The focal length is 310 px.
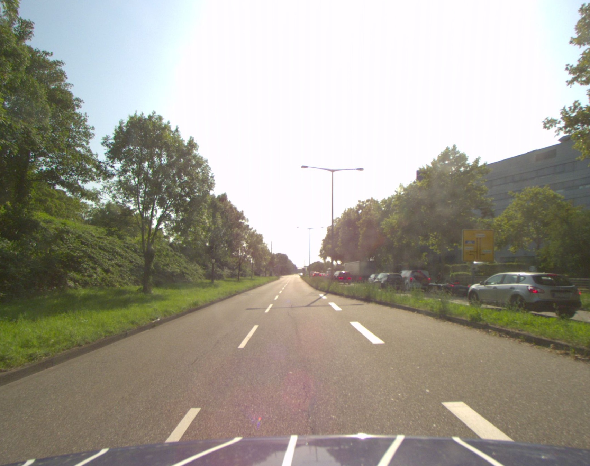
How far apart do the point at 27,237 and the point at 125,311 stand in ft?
34.4

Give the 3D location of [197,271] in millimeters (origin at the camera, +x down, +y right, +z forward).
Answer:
(4653, -11642, 37189)

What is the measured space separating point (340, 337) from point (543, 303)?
21.9ft

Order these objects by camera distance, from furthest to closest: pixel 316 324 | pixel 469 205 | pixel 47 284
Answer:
pixel 469 205, pixel 47 284, pixel 316 324

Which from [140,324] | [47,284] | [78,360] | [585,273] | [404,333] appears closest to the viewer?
[78,360]

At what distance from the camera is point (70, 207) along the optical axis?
60.6 metres

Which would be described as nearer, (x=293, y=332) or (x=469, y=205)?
(x=293, y=332)

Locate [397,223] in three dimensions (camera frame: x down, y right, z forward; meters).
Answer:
(-0.92, 11.35, 35.56)

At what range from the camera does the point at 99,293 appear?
16.2m

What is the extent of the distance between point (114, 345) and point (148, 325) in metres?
2.20

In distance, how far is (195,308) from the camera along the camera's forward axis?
1345cm

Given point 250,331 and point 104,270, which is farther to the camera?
point 104,270

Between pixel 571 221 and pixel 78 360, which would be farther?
pixel 571 221

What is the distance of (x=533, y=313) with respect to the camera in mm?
9816

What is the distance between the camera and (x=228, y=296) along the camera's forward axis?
20.2m

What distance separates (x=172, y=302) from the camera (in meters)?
15.1

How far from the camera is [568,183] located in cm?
6591

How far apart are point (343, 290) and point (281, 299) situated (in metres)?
4.02

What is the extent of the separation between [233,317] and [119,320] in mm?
4081

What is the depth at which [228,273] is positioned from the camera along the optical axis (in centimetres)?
5166

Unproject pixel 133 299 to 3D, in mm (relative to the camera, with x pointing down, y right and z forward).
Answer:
(3182, -7649, 14544)

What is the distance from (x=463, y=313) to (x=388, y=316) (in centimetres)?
260

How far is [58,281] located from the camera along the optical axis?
15.2 meters
